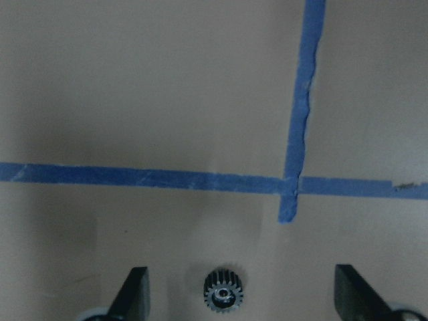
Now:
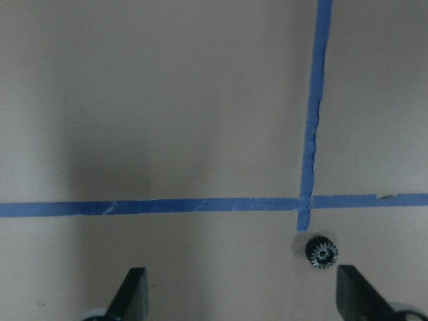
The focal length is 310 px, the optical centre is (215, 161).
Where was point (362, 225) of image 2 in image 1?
[368, 222]
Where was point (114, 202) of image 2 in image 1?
[24, 165]
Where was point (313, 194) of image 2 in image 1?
[303, 174]
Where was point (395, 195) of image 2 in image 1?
[418, 184]
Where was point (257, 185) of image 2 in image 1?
[225, 156]
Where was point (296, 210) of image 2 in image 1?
[278, 195]
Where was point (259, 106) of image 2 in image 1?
[231, 41]
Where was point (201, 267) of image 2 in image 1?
[145, 262]
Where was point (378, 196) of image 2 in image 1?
[394, 184]
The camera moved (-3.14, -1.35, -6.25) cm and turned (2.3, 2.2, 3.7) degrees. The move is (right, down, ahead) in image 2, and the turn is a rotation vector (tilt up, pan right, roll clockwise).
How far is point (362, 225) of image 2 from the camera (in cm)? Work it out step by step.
In image 1: (368, 222)
Lens distortion: small
Corrected for the turn = (368, 222) rotated by (-2.3, -2.2, -3.7) degrees = (359, 224)
Disparity in x = 359 - 362 = -3 px, too small to triangulate
Depth by eye ≈ 23.7 cm
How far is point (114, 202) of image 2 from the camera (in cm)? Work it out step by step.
In image 1: (24, 165)
Lens distortion: small
Corrected for the turn = (24, 165) rotated by (-2.3, -2.2, -3.7) degrees = (8, 191)
Disparity in x = 8 - 114 = -106 px
Pixels from centre = 8 - 215 = -207 px
Depth = (focal length · move right - pixels from centre · move ahead) / disparity = (310 · (-3.14) - (-207) · (-6.25)) / (-106) = (-973.4 - 1293.75) / (-106) = -2267.15 / (-106) = 21.4 cm
